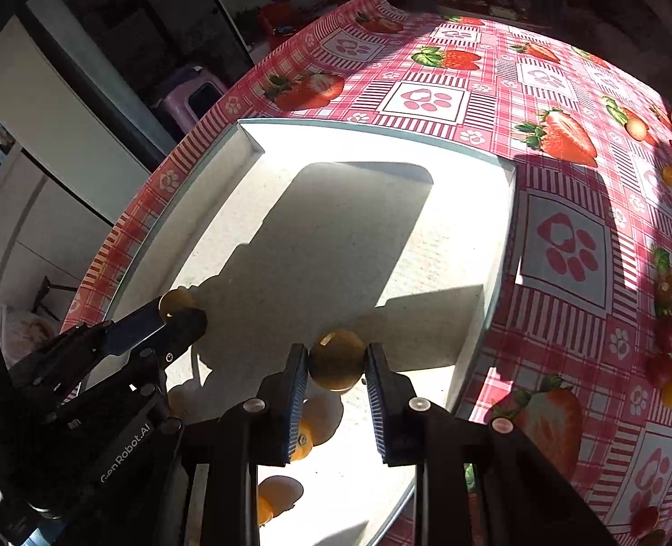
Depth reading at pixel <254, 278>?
163 millimetres

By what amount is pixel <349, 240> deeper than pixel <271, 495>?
53 millimetres

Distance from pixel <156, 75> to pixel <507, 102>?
1549 millimetres

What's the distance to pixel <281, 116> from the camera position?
237 millimetres

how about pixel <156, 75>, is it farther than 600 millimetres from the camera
yes

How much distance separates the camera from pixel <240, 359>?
142 millimetres

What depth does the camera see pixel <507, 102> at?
185 millimetres

